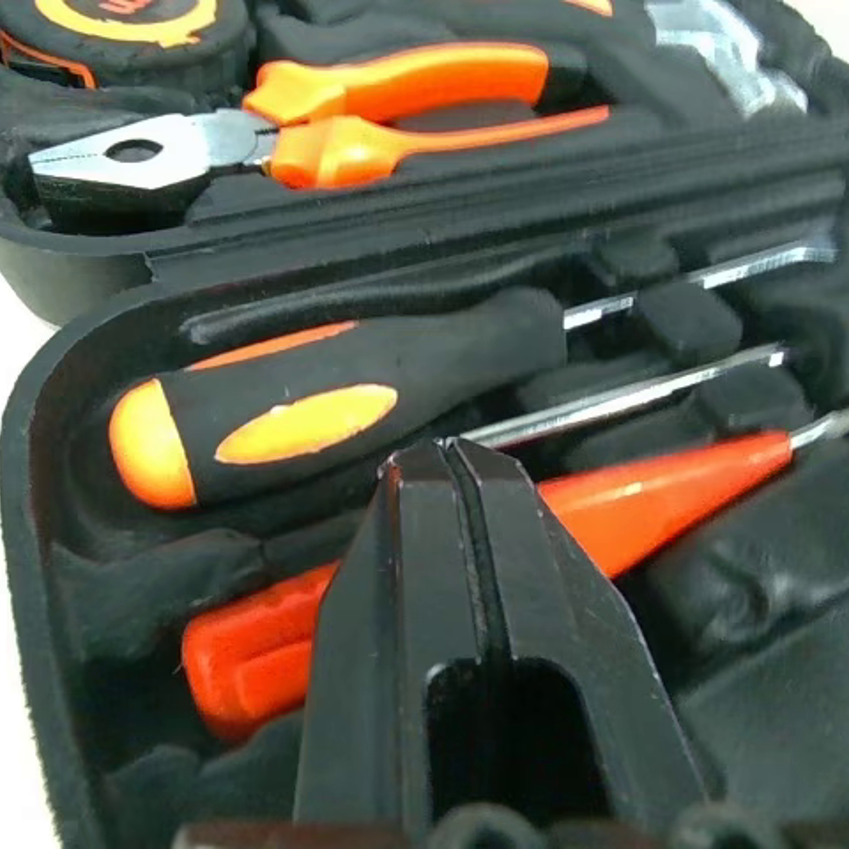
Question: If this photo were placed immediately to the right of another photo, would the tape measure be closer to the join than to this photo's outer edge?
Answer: yes

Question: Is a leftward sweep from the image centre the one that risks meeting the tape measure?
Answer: yes

